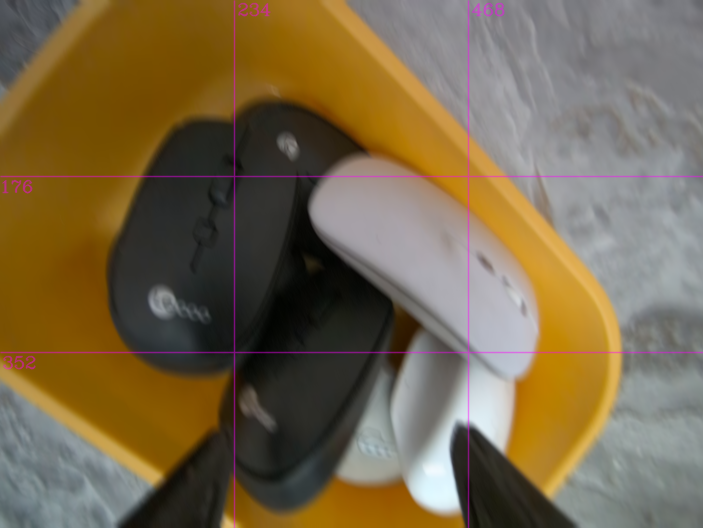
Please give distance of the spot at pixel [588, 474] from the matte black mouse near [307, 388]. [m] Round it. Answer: Just about 0.23 metres.
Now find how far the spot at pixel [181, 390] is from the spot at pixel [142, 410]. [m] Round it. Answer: Straight line: 0.02 metres.
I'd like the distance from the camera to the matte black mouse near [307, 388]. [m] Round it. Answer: Depth: 0.11 metres.
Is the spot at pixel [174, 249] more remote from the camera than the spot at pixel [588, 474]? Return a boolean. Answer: false
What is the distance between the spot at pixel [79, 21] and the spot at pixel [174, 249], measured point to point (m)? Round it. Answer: I get 0.07 metres.
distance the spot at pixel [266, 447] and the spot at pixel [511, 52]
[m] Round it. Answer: It's about 0.23 metres.
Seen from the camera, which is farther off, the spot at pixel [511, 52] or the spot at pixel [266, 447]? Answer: The spot at pixel [511, 52] sits farther back.
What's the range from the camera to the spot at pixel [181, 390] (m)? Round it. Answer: Maybe 0.14 metres.
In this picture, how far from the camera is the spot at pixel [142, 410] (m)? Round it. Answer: Around 0.12 metres.
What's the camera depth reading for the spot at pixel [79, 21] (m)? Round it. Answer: Around 0.09 metres.
